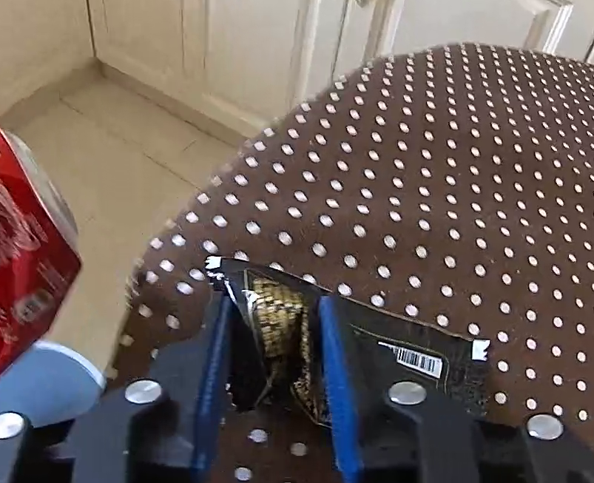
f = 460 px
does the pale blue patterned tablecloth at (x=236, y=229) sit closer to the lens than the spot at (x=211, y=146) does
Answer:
There isn't a pale blue patterned tablecloth in this view.
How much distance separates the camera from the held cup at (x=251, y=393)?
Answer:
I can't spot any held cup.
From this vantage point, how far off is the dotted tablecloth at (x=531, y=219)?
Answer:
It's roughly 181 mm from the lens.
